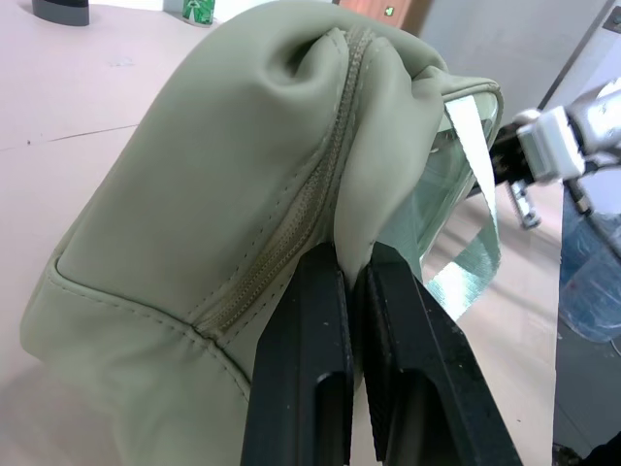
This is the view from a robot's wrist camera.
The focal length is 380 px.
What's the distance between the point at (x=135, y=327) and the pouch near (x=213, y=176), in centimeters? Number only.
5

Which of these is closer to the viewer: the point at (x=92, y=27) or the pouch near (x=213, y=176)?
pouch near (x=213, y=176)

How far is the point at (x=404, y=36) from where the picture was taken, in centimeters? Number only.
10

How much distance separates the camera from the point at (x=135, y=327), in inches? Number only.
4

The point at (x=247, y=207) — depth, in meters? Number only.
0.09

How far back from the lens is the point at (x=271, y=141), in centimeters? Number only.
9

